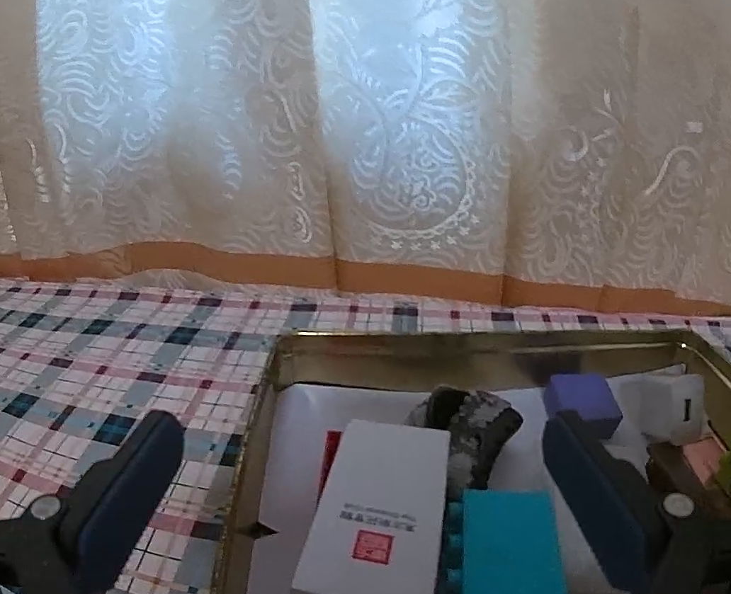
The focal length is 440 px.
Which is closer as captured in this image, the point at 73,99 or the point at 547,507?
the point at 547,507

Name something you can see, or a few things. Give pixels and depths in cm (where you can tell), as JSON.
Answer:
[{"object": "blue block", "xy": [509, 564], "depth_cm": 12.4}, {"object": "gold tin", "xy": [261, 373]}]

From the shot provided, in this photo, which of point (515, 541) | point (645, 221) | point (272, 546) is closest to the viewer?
point (515, 541)

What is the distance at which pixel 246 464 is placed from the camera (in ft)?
0.52

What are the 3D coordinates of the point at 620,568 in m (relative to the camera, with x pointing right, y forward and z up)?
(0.049, 0.060, -0.052)

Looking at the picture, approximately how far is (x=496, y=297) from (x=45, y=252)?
46.6 cm

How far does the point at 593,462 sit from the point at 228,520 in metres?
0.12

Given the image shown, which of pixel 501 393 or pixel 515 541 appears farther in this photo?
pixel 501 393

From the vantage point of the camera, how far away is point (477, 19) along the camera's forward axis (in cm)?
25.9

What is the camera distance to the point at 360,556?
0.363ft

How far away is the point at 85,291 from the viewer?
1.205 feet

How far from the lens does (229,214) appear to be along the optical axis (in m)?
0.36

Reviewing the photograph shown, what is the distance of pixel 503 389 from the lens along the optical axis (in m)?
0.26

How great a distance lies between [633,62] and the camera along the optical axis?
26.2 centimetres

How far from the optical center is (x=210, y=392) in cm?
26.1

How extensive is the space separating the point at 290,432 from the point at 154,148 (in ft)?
0.97

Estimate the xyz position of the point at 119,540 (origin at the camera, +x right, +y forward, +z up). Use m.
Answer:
(-0.048, 0.065, -0.048)

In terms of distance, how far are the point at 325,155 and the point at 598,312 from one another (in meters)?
0.29
